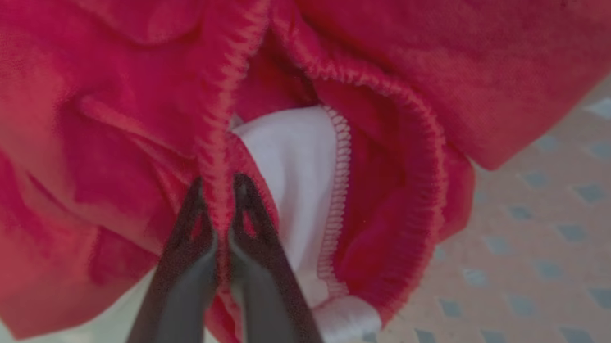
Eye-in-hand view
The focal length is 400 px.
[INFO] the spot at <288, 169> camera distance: 0.11 meters
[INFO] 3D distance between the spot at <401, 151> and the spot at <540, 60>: 0.04 meters
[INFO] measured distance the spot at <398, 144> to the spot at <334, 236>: 0.03 meters
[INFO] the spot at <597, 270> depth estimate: 0.11 meters
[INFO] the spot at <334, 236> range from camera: 0.12 meters
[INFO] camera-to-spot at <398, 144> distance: 0.11 meters
